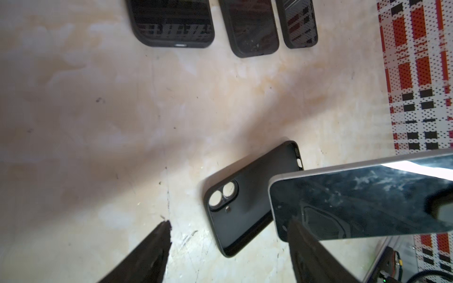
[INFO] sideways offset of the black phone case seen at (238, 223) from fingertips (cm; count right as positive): 1.1
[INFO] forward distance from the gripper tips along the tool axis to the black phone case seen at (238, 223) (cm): 5.8
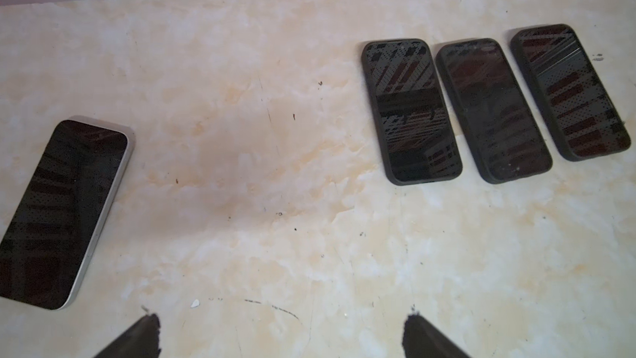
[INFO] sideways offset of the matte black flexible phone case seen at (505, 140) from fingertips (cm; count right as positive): 23.0
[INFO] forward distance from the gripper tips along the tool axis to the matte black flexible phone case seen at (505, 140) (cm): 18.6
